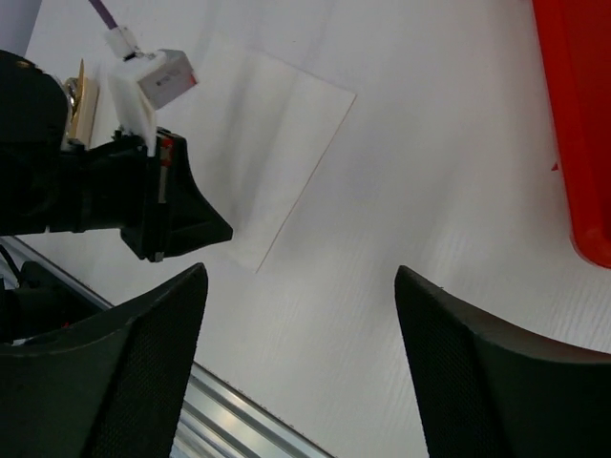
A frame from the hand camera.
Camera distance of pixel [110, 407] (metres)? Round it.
Approximately 0.08 m

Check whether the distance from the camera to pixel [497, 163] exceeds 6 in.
Yes

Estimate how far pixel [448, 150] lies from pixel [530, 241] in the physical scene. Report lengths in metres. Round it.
Approximately 0.09 m

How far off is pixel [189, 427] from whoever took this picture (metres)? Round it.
Approximately 0.40 m

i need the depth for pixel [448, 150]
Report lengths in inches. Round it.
Approximately 12 in

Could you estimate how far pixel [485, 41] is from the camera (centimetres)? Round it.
Approximately 30 cm

